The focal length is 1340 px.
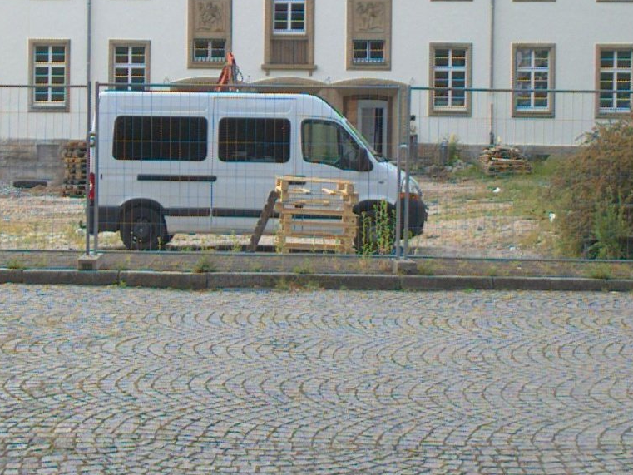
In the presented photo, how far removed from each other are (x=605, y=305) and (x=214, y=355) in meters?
5.14

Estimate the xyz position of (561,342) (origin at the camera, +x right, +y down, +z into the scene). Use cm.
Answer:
(182, 74, 1028)

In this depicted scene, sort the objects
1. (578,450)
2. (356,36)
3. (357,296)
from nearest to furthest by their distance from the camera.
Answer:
(578,450) → (357,296) → (356,36)

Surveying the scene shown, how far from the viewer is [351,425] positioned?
7310 mm

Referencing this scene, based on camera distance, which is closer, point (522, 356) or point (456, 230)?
point (522, 356)

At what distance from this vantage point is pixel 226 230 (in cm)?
2071

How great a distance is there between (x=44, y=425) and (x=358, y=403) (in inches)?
72.4

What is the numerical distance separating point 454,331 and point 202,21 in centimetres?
3905

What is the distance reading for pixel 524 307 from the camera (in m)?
12.6

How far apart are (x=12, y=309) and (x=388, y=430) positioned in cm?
557

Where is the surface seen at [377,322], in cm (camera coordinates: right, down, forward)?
(51, 68, 1144)

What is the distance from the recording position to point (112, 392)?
7848 millimetres

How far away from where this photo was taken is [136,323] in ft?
35.6

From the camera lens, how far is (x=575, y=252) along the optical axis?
53.6 ft

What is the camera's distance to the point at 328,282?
14.9 metres

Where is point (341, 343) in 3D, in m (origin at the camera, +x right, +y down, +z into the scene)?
(0.18, 0.75, 10.11)

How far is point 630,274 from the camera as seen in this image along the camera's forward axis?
15101 millimetres

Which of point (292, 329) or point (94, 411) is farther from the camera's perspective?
point (292, 329)

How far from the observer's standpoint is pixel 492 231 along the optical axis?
76.3 ft

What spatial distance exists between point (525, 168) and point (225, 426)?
114ft

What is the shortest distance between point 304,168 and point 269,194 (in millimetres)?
652

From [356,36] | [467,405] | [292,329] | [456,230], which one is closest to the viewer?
[467,405]
